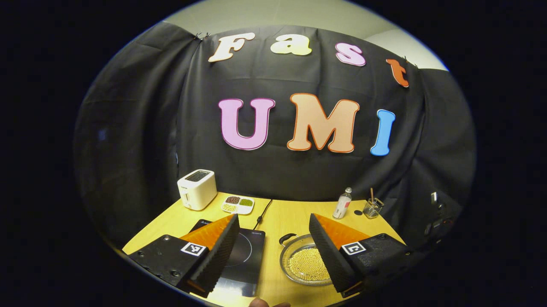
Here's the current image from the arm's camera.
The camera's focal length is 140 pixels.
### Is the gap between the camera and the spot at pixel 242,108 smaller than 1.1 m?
Yes.

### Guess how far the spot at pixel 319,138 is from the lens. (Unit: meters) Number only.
0.604

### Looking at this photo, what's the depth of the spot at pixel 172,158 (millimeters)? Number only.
731

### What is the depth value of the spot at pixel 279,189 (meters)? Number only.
0.706

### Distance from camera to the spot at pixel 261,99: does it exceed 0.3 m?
Yes.

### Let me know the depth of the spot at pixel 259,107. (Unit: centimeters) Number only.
61.3

